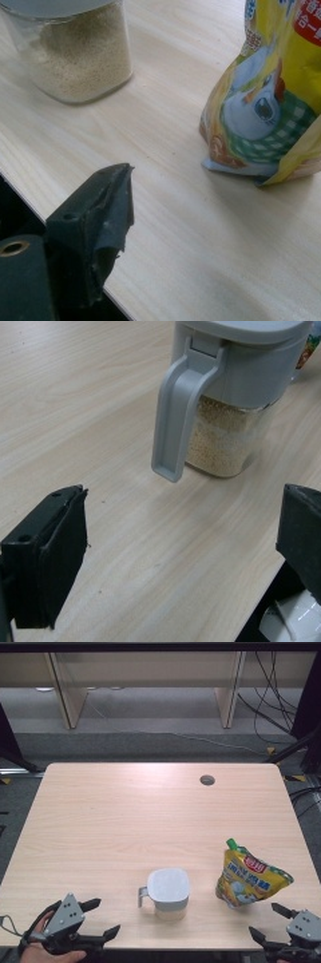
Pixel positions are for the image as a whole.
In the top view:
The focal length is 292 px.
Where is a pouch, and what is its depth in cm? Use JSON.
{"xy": [286, 86], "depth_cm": 10.2}
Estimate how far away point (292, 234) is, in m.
0.17
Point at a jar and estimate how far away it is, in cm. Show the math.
Pixel: (72, 54)
Endpoints: (18, 52), (128, 52)
Size in pixels = 128 - 18 = 110 px
True size: about 8.0 cm
Depth = focal length * true size / size in pixels = 292 * 8.0 / 110 = 21.2 cm
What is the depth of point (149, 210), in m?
0.17
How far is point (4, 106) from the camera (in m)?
0.23
